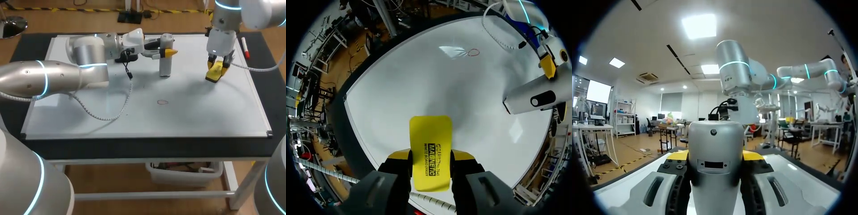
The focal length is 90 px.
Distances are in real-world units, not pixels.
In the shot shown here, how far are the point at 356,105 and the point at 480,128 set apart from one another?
308mm

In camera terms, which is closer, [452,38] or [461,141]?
[461,141]

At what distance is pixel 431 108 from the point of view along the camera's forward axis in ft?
0.599

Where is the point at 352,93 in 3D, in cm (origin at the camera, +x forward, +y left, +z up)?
(20.2, 23.3, 4.8)

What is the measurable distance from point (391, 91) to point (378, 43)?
1077 millimetres

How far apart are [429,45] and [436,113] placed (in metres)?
0.178

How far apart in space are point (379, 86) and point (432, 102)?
13.3 cm

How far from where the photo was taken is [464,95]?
182mm

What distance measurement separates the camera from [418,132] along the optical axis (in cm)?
9.5

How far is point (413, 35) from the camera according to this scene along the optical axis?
0.709 feet

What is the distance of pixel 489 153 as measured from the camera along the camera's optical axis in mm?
163

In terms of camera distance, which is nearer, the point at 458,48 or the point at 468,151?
the point at 468,151

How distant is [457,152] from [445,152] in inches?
0.50

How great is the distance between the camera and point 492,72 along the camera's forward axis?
18.6 cm

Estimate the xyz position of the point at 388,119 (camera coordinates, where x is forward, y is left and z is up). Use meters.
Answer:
(0.185, 0.092, -0.021)

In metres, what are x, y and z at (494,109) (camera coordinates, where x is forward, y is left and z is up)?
(0.175, -0.139, 0.001)

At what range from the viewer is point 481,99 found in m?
0.179

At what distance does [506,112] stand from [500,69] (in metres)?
0.114

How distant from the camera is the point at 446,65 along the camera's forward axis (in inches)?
7.62

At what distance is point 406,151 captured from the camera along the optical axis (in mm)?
90

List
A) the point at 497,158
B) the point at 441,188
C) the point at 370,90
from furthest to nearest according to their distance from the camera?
the point at 370,90
the point at 497,158
the point at 441,188

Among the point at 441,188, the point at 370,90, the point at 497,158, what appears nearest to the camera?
the point at 441,188

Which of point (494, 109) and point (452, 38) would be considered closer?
point (494, 109)
